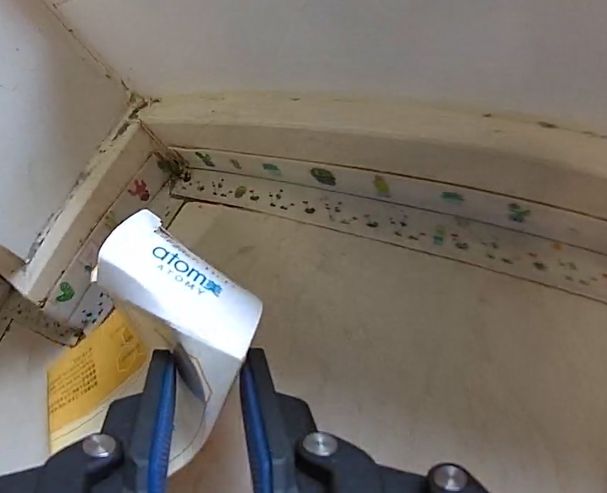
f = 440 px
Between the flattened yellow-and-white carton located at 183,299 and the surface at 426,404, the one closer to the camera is the flattened yellow-and-white carton located at 183,299.
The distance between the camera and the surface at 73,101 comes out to 178 millimetres.
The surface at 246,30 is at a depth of 134 millimetres.
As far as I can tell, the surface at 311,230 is 181 millimetres from the camera.
